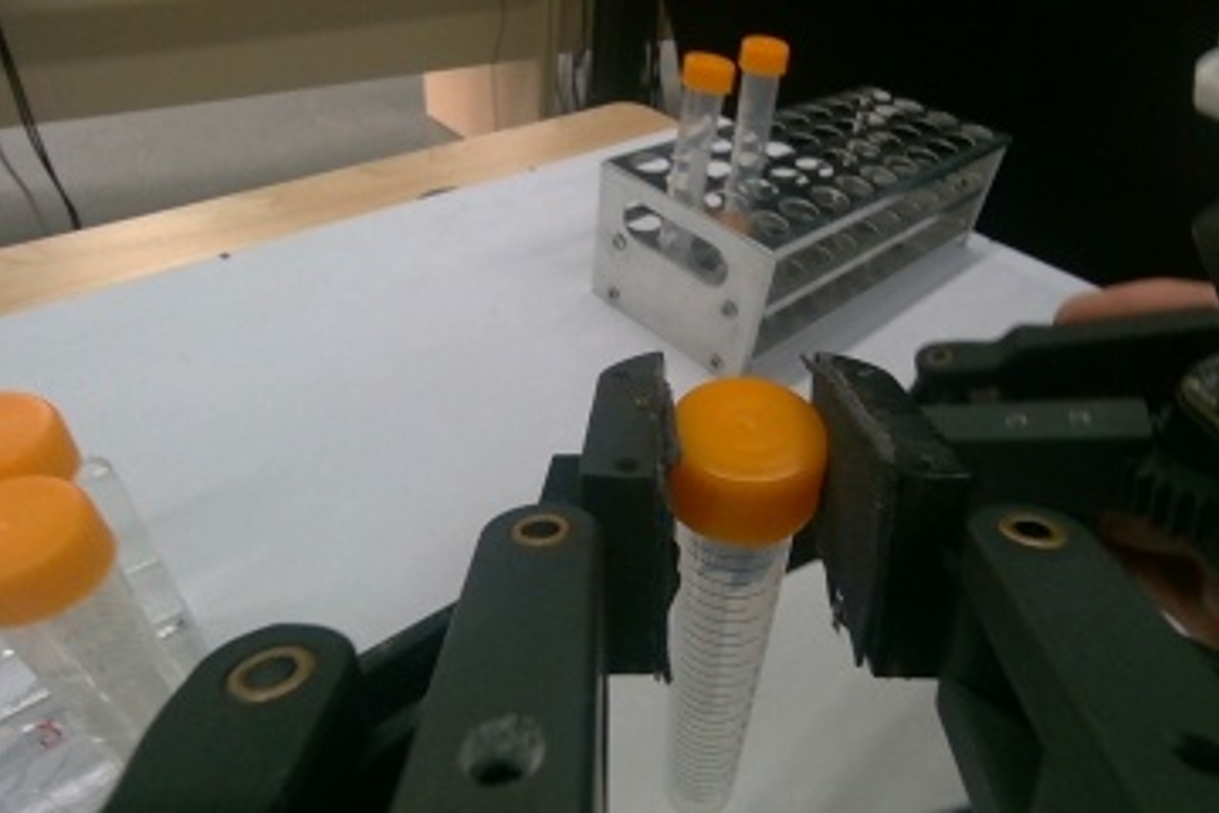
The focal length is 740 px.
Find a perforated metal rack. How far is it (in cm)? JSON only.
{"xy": [882, 171], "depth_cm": 37.3}
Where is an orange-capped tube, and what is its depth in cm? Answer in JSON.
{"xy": [746, 479], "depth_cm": 9.3}
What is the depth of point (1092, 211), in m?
0.94
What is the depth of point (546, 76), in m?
1.74
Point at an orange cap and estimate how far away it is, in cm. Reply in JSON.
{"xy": [28, 533], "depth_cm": 10.6}
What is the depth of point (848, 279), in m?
0.37
